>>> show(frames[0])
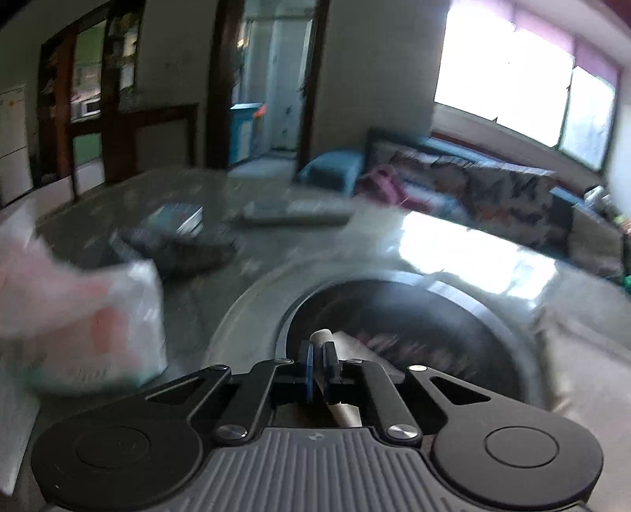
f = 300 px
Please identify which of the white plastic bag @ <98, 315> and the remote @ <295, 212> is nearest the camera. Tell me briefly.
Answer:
The white plastic bag is in front.
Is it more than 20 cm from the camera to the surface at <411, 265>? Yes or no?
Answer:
Yes
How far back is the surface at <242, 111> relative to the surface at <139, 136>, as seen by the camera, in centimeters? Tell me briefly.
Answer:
64.9 cm, approximately.
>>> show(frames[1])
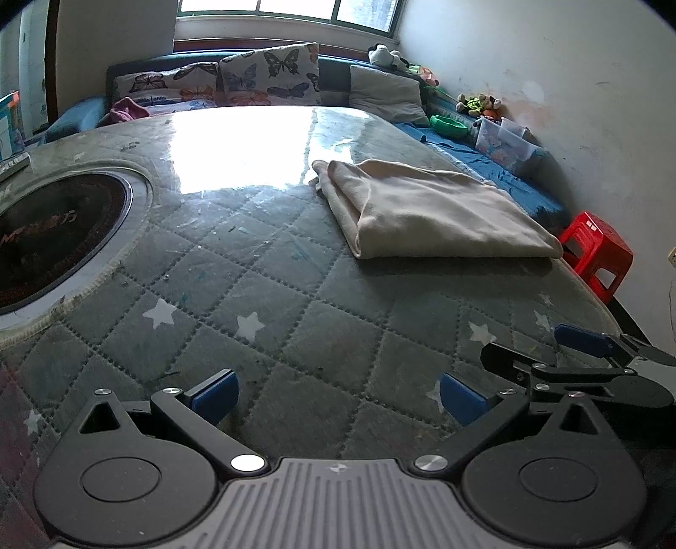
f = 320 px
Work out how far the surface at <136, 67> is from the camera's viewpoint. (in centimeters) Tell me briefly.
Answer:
The camera is 115.3 cm from the surface at <136, 67>.
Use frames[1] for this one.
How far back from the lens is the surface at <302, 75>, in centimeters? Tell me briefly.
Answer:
It's roughly 159.6 cm from the lens.
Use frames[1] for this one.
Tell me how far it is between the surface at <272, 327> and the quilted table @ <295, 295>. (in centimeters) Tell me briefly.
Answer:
~3.2 cm
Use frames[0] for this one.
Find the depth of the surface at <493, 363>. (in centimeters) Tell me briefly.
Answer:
The surface at <493, 363> sits about 23.8 cm away.
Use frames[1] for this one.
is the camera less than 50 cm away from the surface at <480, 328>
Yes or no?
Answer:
Yes
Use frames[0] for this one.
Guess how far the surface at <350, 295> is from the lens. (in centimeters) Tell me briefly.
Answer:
Somewhere near 30.1 cm.
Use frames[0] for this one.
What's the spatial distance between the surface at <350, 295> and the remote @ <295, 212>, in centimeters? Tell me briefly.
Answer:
approx 18.3 cm
